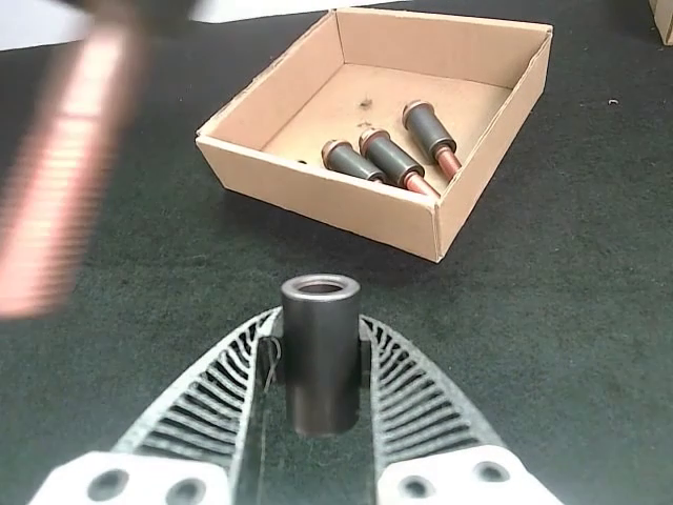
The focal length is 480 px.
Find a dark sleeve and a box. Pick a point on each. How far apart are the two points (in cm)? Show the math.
Dark sleeve: at (322, 352), depth ≈ 11.1 cm
Box: at (314, 189), depth ≈ 24.2 cm
Difference across the image ≈ 5.3 cm
Depth difference = 24.2 - 11.1 = 13.1 cm
Distance = √(difference across the image² + depth difference²) = √(5.3² + 13.1²) = 14.1 cm
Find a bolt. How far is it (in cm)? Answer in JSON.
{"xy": [63, 178], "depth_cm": 36.4}
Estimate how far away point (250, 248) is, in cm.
27.3
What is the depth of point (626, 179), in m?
0.24
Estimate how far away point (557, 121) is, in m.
0.28
